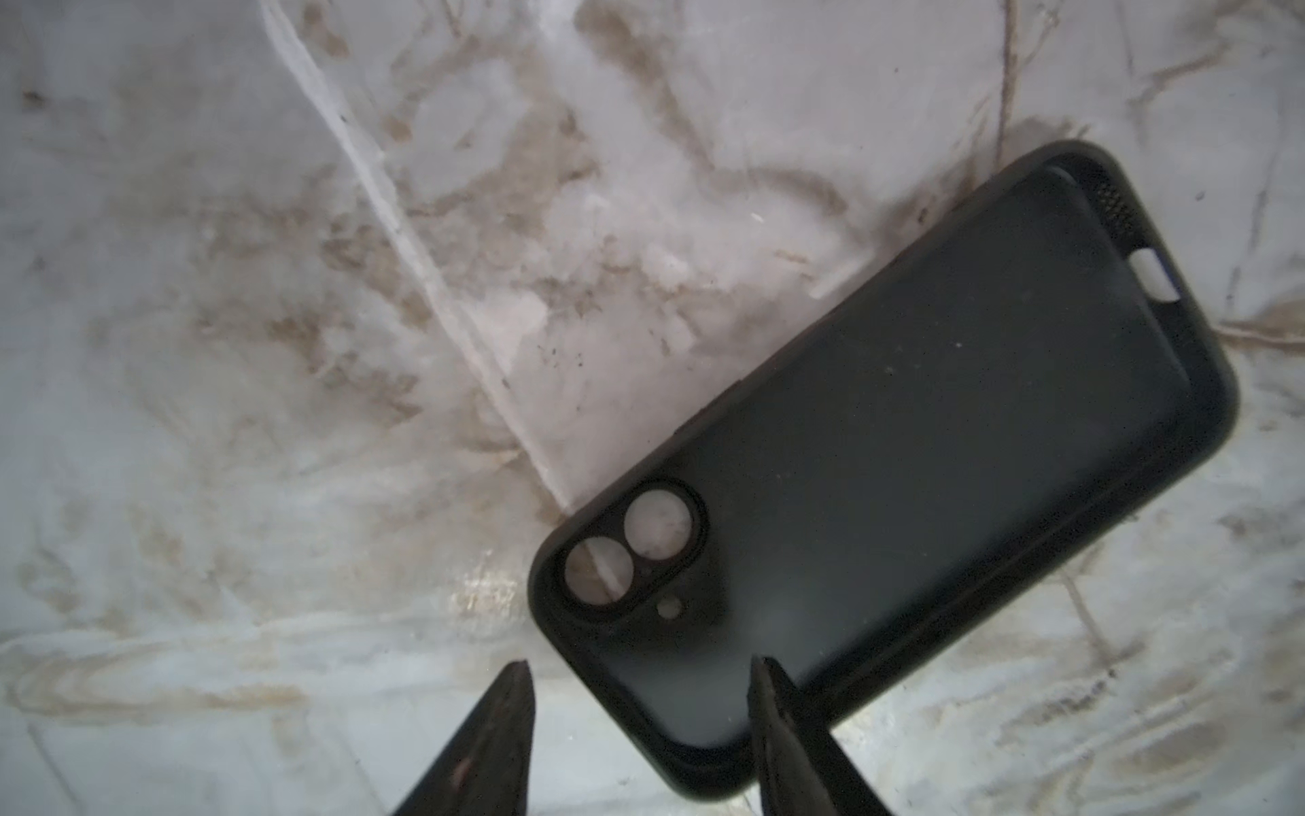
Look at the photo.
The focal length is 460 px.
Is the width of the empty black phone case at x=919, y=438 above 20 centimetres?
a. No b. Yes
a.
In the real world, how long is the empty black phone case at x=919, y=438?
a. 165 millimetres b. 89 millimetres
a.
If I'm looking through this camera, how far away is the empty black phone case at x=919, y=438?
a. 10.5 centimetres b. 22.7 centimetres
a.
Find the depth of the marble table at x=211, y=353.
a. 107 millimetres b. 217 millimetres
a.
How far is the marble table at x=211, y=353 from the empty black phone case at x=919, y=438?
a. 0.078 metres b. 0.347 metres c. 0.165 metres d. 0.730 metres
c.
